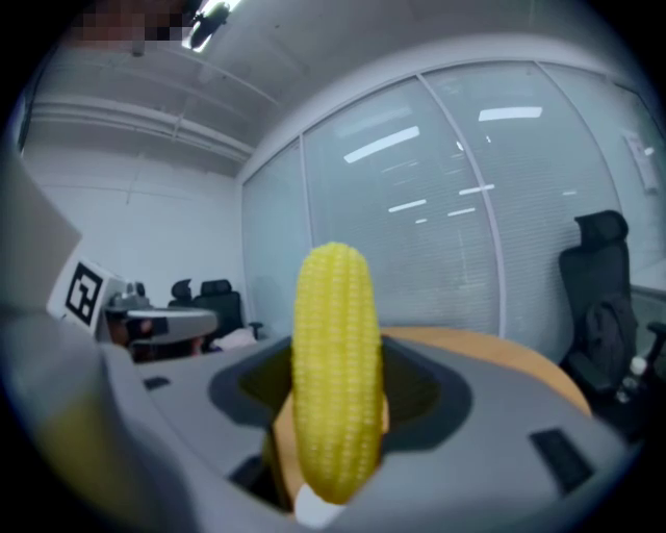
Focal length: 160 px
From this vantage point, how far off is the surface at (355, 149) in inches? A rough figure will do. 36
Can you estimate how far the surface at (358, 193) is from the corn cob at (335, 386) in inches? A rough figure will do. 39
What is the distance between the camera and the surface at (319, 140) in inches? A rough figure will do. 43
